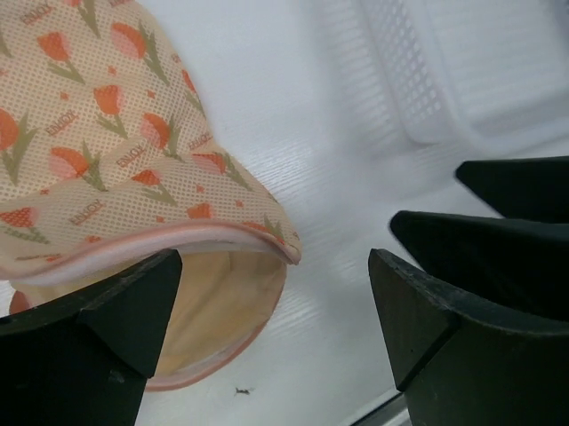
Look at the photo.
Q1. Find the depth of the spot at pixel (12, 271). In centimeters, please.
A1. 20.5 centimeters

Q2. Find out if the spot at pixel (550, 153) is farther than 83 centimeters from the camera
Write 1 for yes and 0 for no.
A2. 0

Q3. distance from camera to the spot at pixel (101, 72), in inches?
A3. 9.9 inches

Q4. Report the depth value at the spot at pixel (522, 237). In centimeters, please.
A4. 12.2 centimeters

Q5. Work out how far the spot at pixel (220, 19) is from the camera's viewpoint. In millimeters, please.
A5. 316 millimeters

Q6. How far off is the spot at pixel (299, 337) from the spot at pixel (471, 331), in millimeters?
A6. 257 millimeters

